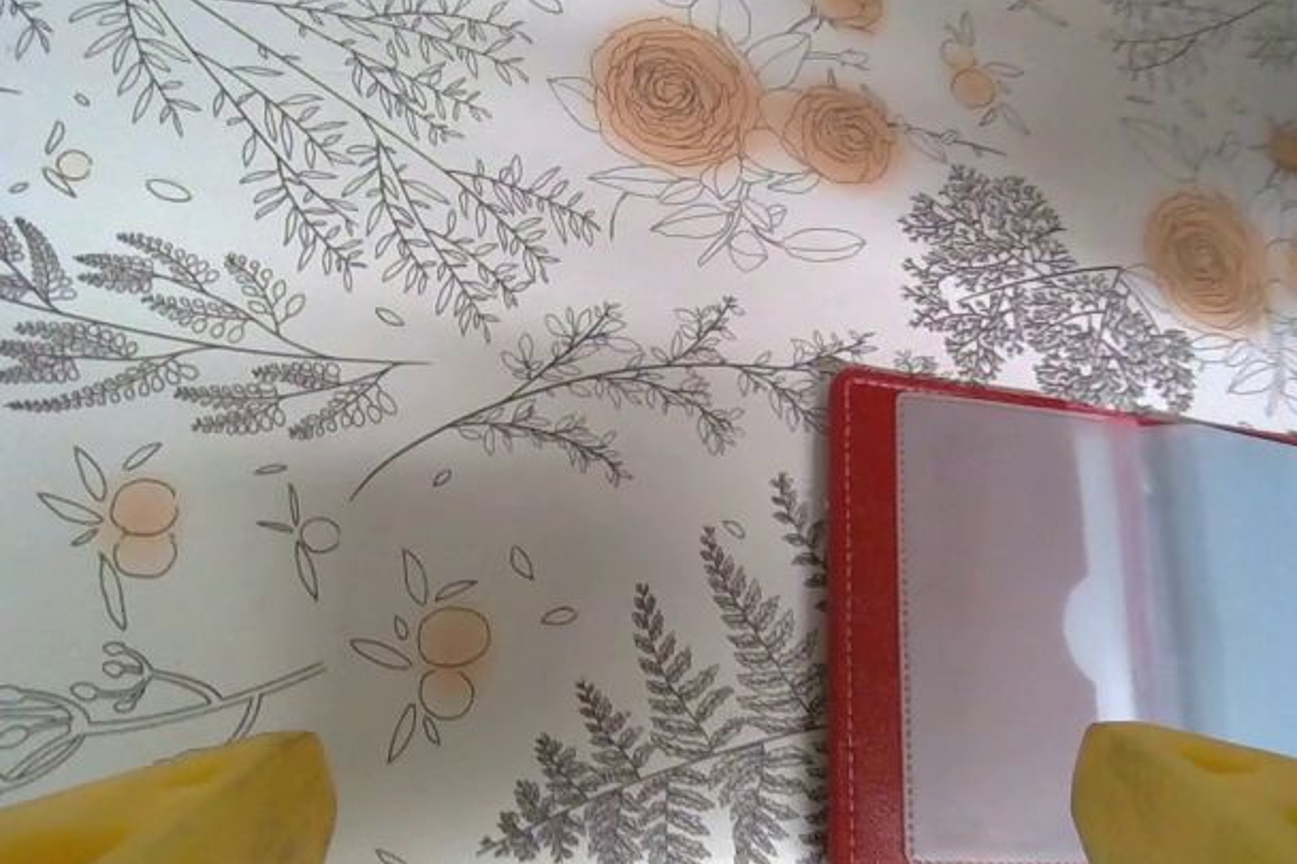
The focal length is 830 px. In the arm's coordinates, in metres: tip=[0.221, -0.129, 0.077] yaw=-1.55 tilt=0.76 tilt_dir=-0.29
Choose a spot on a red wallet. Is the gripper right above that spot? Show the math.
Red wallet: at (961, 734)
Spot straight below the gripper: (606, 735)
Gap right in the image ≈ 0.070 m
Gap up in the image ≈ -0.001 m
Image right, in the arm's axes = (cos(yaw), sin(yaw)) = (cos(-1.55), sin(-1.55)) = (0.021, -1.000)
Image up, in the arm's axes = (-sin(yaw), cos(yaw)) = (1.000, 0.021)
Move = gap right * image right + gap up * image up = 0.070 * (0.021, -1.000) + (-0.001) * (1.000, 0.021) = (0.000, -0.070) m
Goal = tip + move = (0.221, -0.129) + (0.000, -0.070) = (0.221, -0.199) m
Distance to move = sqrt(0.000^2 + (-0.070)^2) = 0.070 m
Lined up (within 0.02 m)? 0.070 >= 0.02, so no
